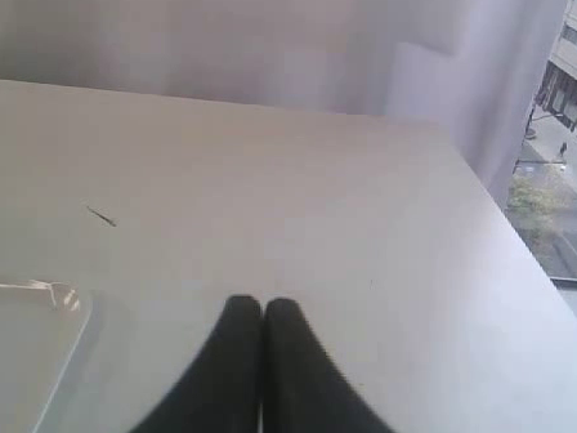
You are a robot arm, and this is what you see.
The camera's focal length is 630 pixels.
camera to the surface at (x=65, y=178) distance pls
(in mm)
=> Approx. 529 mm
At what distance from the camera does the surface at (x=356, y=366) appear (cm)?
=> Approx. 38.4 cm
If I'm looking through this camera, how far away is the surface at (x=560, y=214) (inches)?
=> Approx. 78.3 in
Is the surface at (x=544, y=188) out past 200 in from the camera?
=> No
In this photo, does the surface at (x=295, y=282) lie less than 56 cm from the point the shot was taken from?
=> Yes
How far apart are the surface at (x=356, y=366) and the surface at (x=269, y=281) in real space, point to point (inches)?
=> Approx. 3.5 in
